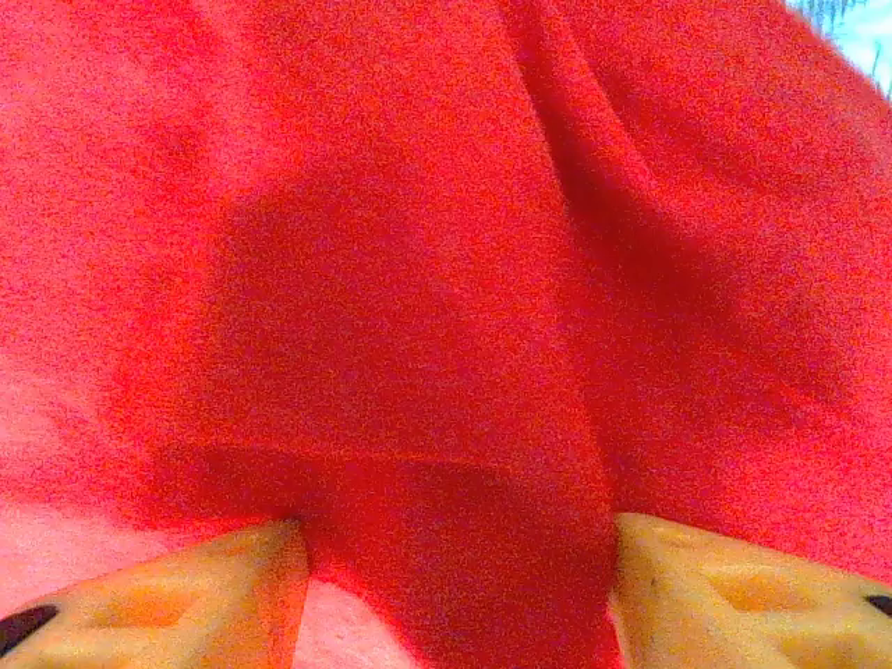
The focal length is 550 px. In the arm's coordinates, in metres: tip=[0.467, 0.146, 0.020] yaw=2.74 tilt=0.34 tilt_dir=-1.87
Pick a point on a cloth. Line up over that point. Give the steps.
Cloth: pixel (456, 282)
Where the gripper would land: (457, 541)
Error right in the image ~ 0.001 m
Error up in the image ~ 0.044 m
Image right, in the arm's axes = (cos(yaw), sin(yaw)) = (cos(2.74), sin(2.74)) = (-0.920, 0.391)
Image up, in the arm's axes = (-sin(yaw), cos(yaw)) = (-0.391, -0.920)
Move = error right * image right + error up * image up = 0.001 * (-0.920, 0.391) + 0.044 * (-0.391, -0.920) = (-0.018, -0.040) m
New position = tip + move = (0.467, 0.146) + (-0.018, -0.040) = (0.449, 0.106) m
Length of the move = sqrt((-0.018)**2 + (-0.040)**2) = 0.044 m
Lined up before moving (within 0.02 m)? 0.044 >= 0.02, so no
